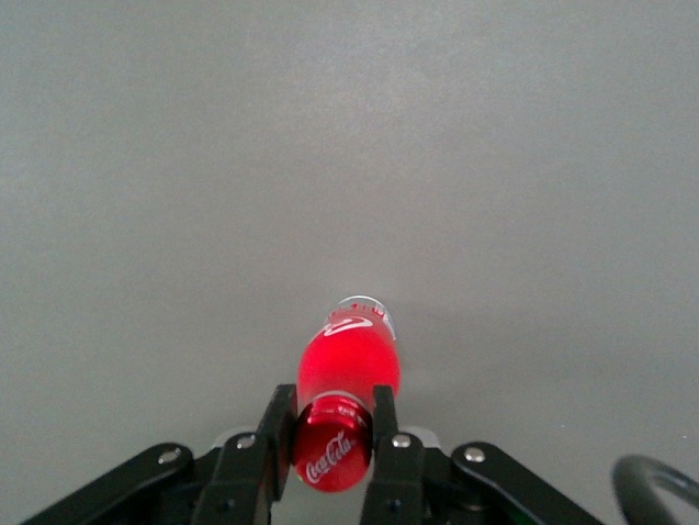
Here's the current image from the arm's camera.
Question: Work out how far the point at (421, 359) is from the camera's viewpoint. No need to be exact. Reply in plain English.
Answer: From the lens, the point at (421, 359) is about 32 cm away.

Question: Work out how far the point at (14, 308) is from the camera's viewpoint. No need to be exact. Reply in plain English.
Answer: From the lens, the point at (14, 308) is about 33 cm away.

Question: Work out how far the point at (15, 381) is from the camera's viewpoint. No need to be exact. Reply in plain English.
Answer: From the lens, the point at (15, 381) is about 33 cm away.

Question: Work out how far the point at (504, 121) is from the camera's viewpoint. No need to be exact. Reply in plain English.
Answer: From the lens, the point at (504, 121) is about 31 cm away.

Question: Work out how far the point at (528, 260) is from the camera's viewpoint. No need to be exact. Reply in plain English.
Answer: From the lens, the point at (528, 260) is about 32 cm away.

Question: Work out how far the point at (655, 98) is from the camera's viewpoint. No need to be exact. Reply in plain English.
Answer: From the lens, the point at (655, 98) is about 31 cm away.

